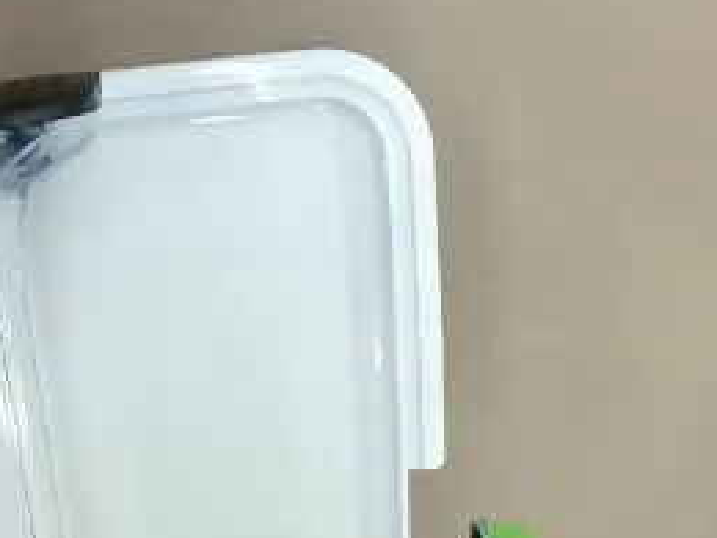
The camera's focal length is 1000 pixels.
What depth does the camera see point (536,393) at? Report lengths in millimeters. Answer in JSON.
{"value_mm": 457}
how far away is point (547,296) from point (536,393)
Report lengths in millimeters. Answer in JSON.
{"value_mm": 46}
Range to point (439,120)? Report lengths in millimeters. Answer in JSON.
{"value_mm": 417}
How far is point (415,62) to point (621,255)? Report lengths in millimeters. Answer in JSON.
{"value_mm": 131}
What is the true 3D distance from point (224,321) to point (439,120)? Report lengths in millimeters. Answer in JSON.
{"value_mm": 124}
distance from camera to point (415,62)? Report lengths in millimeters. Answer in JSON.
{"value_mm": 409}
